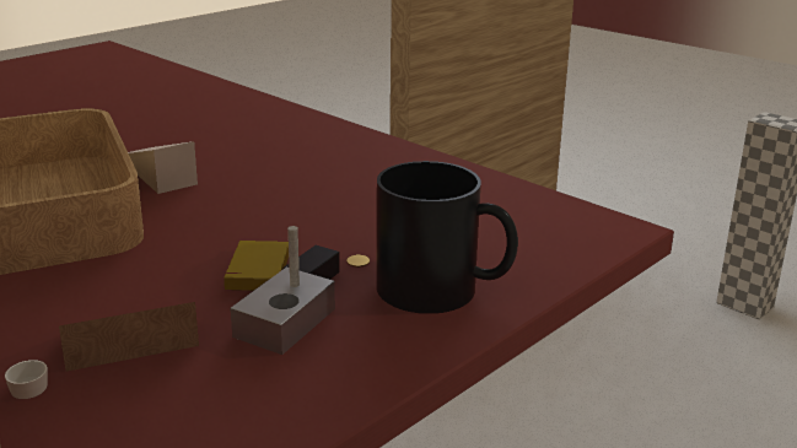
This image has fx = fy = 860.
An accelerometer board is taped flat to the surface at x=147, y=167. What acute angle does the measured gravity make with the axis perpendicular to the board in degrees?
roughly 90 deg
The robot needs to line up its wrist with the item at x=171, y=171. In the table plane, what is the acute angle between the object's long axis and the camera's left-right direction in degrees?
roughly 54 deg
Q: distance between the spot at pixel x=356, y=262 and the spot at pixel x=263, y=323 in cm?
roughly 16.5 cm
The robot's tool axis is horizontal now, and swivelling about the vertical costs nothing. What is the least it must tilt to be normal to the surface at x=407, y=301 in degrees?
roughly 0 deg
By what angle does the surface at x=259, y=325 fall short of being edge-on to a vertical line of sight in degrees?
roughly 1 deg
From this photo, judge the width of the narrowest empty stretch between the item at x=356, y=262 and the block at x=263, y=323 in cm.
roughly 7.5 cm
